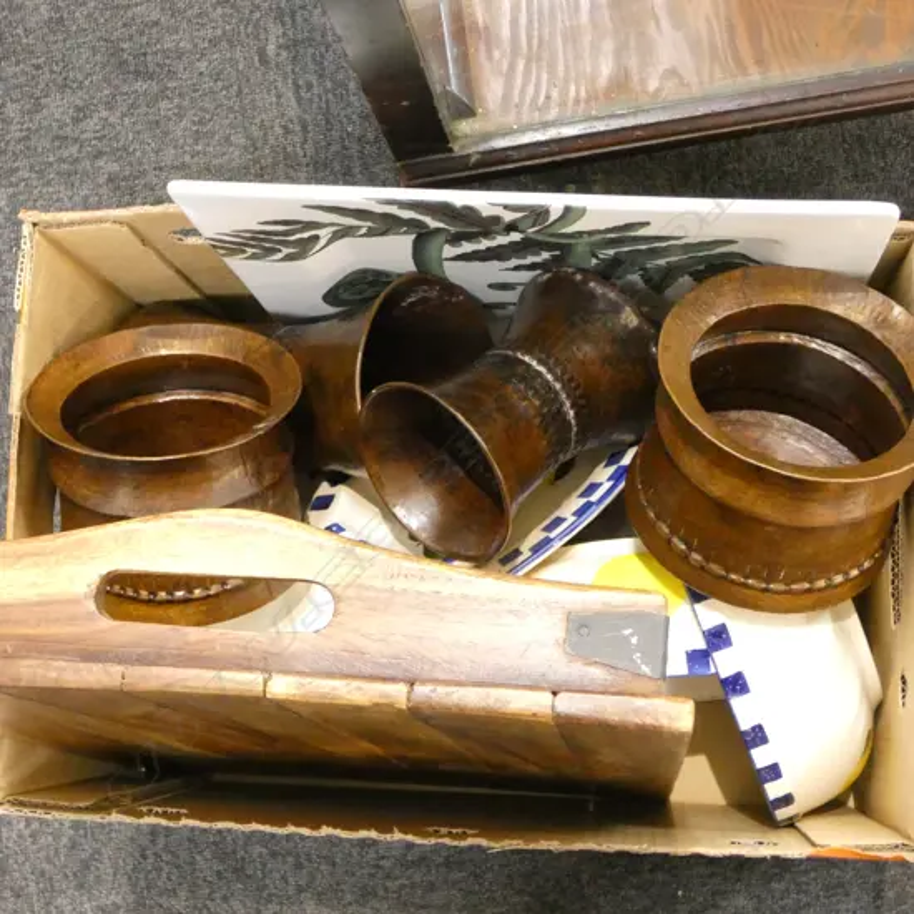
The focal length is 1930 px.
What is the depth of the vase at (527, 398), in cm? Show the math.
Edge pixels: (393, 516), (653, 300)
Physical size ≈ 19.4 cm
Size in the image = √((653 - 393)² + (516 - 300)²) = 338 px
Depth = focal length × physical size / size in the image = 1930 × 19.4 / 338 = 110.8 cm
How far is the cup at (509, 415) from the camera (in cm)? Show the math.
Edge pixels: (393, 516), (652, 299)
Physical size ≈ 19.4 cm
Size in the image = √((652 - 393)² + (516 - 299)²) = 338 px
Depth = focal length × physical size / size in the image = 1930 × 19.4 / 338 = 110.8 cm
